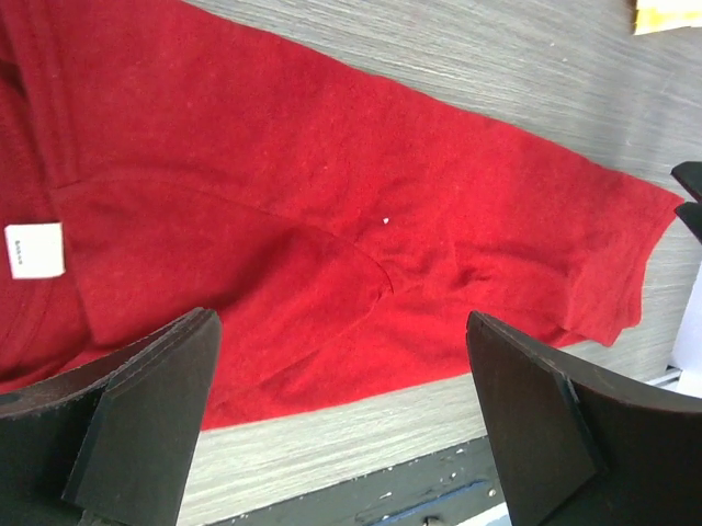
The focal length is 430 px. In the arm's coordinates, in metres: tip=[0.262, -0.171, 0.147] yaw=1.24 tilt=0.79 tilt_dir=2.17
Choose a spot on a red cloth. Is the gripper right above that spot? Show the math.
Red cloth: at (221, 167)
Going straight down, the gripper lands at: (236, 248)
Offset right in the image ≈ -0.004 m
Offset up in the image ≈ 0.046 m
Image right, in the arm's axes = (cos(yaw), sin(yaw)) = (cos(1.24), sin(1.24)) = (0.325, 0.946)
Image up, in the arm's axes = (-sin(yaw), cos(yaw)) = (-0.946, 0.325)
Move = offset right × image right + offset up × image up = -0.004 × (0.325, 0.946) + 0.046 × (-0.946, 0.325) = (-0.045, 0.011) m
New position = tip + move = (0.262, -0.171) + (-0.045, 0.011) = (0.217, -0.160) m
Length of the move = √((-0.045)² + 0.011²) = 0.046 m
Lined up (within 0.02 m)? 0.046 ≥ 0.02, so no
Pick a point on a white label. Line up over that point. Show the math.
White label: at (35, 246)
Going straight down, the gripper lands at: (236, 248)
Offset right in the image ≈ -0.095 m
Offset up in the image ≈ 0.012 m
Image right, in the arm's axes = (cos(yaw), sin(yaw)) = (cos(1.24), sin(1.24)) = (0.325, 0.946)
Image up, in the arm's axes = (-sin(yaw), cos(yaw)) = (-0.946, 0.325)
Move = offset right × image right + offset up × image up = -0.095 × (0.325, 0.946) + 0.012 × (-0.946, 0.325) = (-0.042, -0.086) m
New position = tip + move = (0.262, -0.171) + (-0.042, -0.086) = (0.220, -0.257) m
Length of the move = √((-0.042)² + (-0.086)²) = 0.096 m
Lined up before moving (within 0.02 m)? 0.096 ≥ 0.02, so no
